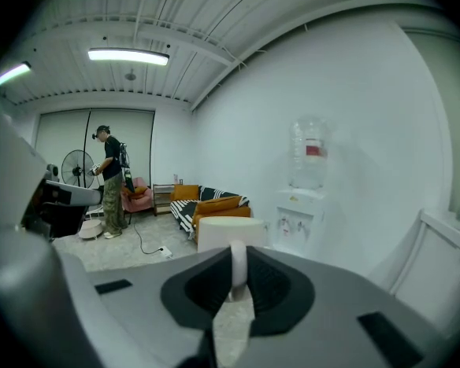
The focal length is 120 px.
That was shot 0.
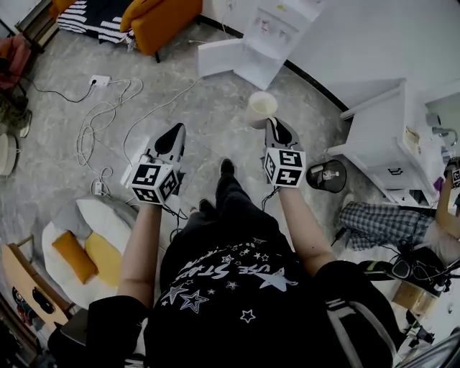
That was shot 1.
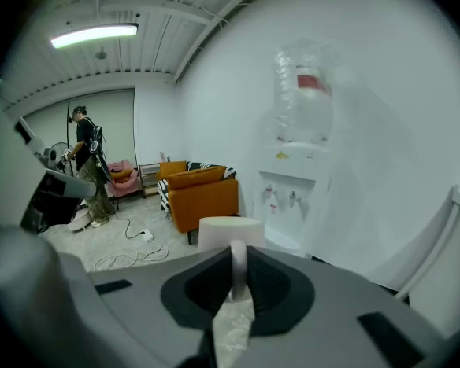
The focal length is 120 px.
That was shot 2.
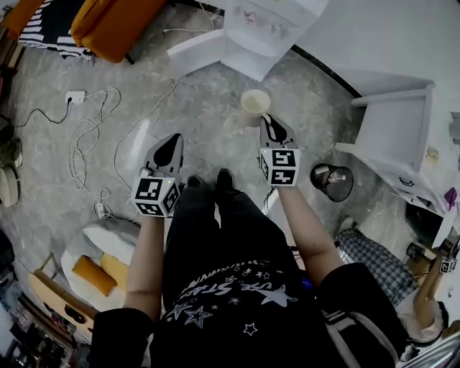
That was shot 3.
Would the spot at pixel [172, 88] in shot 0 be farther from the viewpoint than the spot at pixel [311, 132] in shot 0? Yes.
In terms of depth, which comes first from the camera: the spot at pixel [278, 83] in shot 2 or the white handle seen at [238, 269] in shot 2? white handle seen at [238, 269] in shot 2
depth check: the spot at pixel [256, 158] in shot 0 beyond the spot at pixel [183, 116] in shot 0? No.
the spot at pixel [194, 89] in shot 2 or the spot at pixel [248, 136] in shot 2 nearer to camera spot at pixel [248, 136] in shot 2
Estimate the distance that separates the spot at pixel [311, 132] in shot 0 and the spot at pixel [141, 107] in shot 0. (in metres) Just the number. 3.73
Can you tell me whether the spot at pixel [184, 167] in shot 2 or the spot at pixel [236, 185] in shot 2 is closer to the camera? spot at pixel [236, 185] in shot 2
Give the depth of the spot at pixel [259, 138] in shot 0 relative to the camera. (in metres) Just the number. 1.32
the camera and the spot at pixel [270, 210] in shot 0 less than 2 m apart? Yes.
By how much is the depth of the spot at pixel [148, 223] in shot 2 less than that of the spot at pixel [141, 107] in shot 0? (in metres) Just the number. 1.01
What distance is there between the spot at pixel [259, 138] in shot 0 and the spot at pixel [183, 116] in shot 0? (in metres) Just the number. 2.76
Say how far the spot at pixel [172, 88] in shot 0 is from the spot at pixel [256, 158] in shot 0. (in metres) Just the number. 2.86
